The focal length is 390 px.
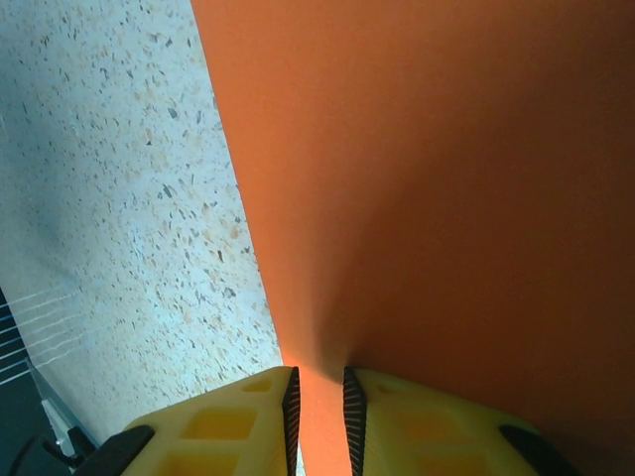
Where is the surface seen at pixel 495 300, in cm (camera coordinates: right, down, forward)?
(2.8, 0.9, 6.2)

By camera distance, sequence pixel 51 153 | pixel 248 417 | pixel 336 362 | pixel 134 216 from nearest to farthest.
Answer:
pixel 248 417 < pixel 336 362 < pixel 134 216 < pixel 51 153

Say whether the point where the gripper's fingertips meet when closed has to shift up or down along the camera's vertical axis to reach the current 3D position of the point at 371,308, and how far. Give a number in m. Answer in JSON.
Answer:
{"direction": "up", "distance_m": 0.021}

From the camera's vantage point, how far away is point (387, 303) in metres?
0.077

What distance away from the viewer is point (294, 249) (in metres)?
0.091

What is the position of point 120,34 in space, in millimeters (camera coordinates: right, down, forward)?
(-59, -61, 113)

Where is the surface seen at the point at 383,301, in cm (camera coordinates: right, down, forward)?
(1.3, 1.2, 7.8)

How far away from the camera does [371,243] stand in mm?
75

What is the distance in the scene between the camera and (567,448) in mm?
62

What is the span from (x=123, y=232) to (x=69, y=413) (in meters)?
0.411

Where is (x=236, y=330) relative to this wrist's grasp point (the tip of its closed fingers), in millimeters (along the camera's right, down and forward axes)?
(-27, -7, 30)

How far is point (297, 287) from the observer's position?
9.4 centimetres

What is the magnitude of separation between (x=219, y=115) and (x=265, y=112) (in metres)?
0.017

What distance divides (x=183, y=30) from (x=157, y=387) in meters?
0.170

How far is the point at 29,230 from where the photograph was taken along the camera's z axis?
28.3cm

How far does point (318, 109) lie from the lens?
7.3 centimetres

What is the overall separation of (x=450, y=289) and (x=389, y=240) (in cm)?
1.4

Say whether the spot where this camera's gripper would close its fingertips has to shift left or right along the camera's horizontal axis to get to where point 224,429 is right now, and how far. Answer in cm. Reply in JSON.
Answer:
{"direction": "left", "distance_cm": 1.8}

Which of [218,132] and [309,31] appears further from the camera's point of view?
[218,132]

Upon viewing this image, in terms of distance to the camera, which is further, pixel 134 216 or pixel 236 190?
pixel 134 216

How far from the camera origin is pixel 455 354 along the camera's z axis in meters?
0.070

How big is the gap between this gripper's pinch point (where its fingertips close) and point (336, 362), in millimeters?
6

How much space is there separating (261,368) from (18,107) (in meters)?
0.199

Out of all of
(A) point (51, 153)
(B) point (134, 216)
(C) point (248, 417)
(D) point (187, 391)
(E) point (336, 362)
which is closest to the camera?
(C) point (248, 417)

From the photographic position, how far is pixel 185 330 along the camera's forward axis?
0.492ft

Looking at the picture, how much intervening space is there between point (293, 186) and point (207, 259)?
0.162 feet
